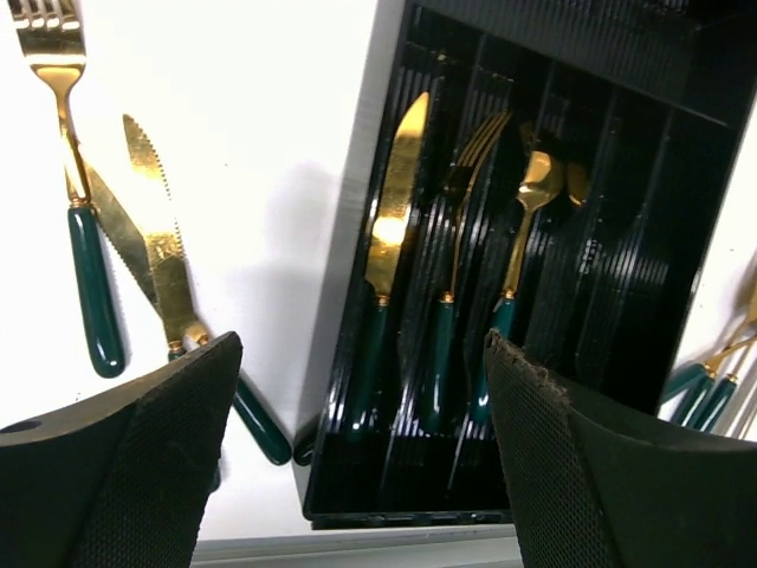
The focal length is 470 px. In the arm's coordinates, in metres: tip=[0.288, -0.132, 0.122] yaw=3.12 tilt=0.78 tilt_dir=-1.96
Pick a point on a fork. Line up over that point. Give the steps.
Fork: pixel (49, 26)
Going straight down, the gripper lands at: (299, 286)
Offset right in the picture ~ -0.106 m
Offset up in the picture ~ 0.118 m
Picture right, in the arm's axes = (cos(yaw), sin(yaw)) = (cos(3.12), sin(3.12)) = (-1.000, 0.022)
Picture up, in the arm's axes = (-sin(yaw), cos(yaw)) = (-0.022, -1.000)
Move = offset right * picture right + offset up * picture up = -0.106 * (-1.000, 0.022) + 0.118 * (-0.022, -1.000) = (0.103, -0.120) m
New position = tip + move = (0.288, -0.132) + (0.103, -0.120) = (0.391, -0.252) m
Length of the move = sqrt(0.103**2 + (-0.120)**2) = 0.158 m
Lined up to begin with (within 0.02 m)? 0.158 >= 0.02, so no
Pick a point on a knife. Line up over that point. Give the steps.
Knife: pixel (393, 213)
Going straight down, the gripper lands at: (299, 286)
Offset right in the picture ~ 0.049 m
Offset up in the picture ~ 0.040 m
Picture right, in the arm's axes = (cos(yaw), sin(yaw)) = (cos(3.12), sin(3.12)) = (-1.000, 0.022)
Picture up, in the arm's axes = (-sin(yaw), cos(yaw)) = (-0.022, -1.000)
Move = offset right * picture right + offset up * picture up = 0.049 * (-1.000, 0.022) + 0.040 * (-0.022, -1.000) = (-0.050, -0.039) m
New position = tip + move = (0.288, -0.132) + (-0.050, -0.039) = (0.238, -0.171) m
Length of the move = sqrt((-0.050)**2 + (-0.039)**2) = 0.063 m
Lined up to begin with (within 0.02 m)? 0.063 >= 0.02, so no
